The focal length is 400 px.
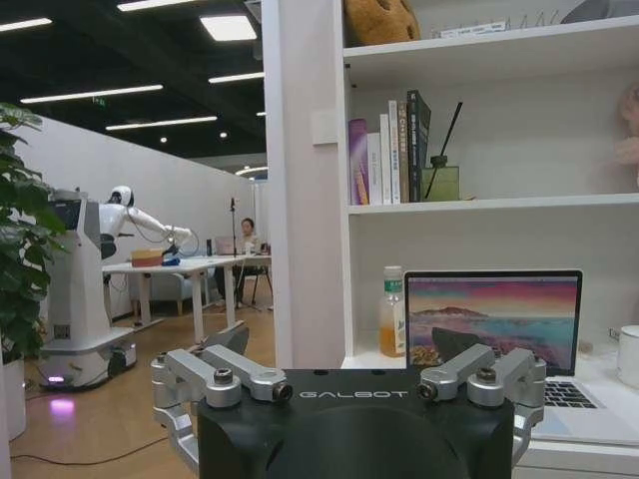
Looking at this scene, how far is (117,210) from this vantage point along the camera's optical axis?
9.971ft

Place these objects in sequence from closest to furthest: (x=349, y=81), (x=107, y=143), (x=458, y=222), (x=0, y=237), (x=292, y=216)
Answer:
(x=349, y=81), (x=458, y=222), (x=292, y=216), (x=0, y=237), (x=107, y=143)

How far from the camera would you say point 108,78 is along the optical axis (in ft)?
21.394

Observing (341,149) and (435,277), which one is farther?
(341,149)

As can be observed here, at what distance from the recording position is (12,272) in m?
1.927

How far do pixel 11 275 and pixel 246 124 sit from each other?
5198mm

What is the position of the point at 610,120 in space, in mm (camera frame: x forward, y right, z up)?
(977, 730, 310)

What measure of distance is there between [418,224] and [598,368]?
1.694 feet

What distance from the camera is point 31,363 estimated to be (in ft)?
10.234

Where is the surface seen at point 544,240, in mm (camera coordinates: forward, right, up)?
(1022, 588, 6)

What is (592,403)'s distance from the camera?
2.010 feet

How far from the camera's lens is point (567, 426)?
0.553 meters

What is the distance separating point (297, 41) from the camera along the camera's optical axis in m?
1.126

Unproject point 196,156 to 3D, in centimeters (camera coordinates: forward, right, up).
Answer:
(684.2, -216.9, 152.7)

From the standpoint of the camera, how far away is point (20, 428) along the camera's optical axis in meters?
2.046

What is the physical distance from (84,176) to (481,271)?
456.6 centimetres

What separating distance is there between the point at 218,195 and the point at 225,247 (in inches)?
80.54

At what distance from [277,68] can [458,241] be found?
714 millimetres

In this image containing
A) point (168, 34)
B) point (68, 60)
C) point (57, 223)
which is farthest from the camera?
point (68, 60)

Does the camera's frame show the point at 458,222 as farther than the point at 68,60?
No

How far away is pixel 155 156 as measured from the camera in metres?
5.317

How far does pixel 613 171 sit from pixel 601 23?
1.254ft

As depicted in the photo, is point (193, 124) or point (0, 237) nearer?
point (0, 237)
